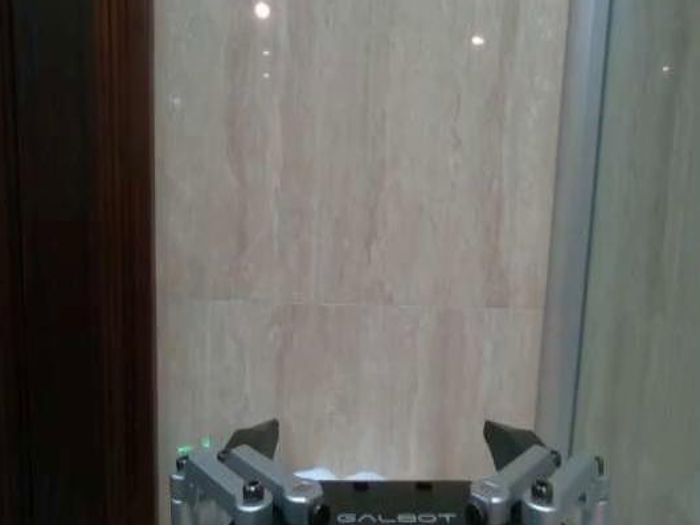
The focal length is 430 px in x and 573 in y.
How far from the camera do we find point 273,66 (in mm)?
522

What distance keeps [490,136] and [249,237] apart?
0.324 meters

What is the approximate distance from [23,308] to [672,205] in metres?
0.834

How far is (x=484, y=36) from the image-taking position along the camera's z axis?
56.0 centimetres

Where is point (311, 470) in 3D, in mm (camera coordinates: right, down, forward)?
(-48, 203, 552)

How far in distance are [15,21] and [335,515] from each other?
2.207 ft

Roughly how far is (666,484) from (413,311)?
0.324 m

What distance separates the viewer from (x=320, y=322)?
0.544 m

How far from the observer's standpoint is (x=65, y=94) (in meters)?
0.586

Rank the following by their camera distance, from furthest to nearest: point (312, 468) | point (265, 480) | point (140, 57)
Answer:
point (312, 468) → point (140, 57) → point (265, 480)

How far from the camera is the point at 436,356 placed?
22.36 inches

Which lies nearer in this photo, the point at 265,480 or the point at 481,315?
the point at 265,480

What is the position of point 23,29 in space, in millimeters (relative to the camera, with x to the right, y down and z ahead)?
(-416, -222, 576)

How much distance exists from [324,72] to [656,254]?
42.7 centimetres

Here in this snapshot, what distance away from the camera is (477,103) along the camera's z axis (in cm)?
56.3

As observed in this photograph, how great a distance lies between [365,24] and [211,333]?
339 mm

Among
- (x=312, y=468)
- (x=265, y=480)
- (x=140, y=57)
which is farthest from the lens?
(x=312, y=468)

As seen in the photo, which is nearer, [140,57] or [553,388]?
[140,57]

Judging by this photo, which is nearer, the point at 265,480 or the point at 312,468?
the point at 265,480

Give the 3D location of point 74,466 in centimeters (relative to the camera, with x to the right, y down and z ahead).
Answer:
(-39.5, 22.0, 61.9)

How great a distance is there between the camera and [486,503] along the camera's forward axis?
13.0 centimetres

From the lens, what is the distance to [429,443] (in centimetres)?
57.2

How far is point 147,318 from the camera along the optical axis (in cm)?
49.6
